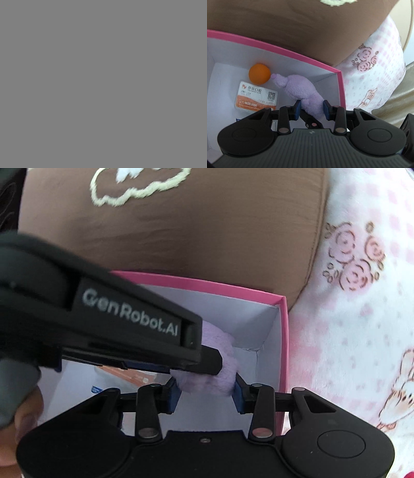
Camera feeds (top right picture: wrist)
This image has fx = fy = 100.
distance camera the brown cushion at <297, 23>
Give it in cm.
11.7 cm.
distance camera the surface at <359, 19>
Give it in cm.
12.4 cm.
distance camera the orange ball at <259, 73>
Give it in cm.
15.5 cm.
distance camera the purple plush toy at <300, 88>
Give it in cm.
13.2 cm.
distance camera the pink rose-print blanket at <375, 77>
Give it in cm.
25.9 cm.
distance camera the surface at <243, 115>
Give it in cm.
14.0 cm.
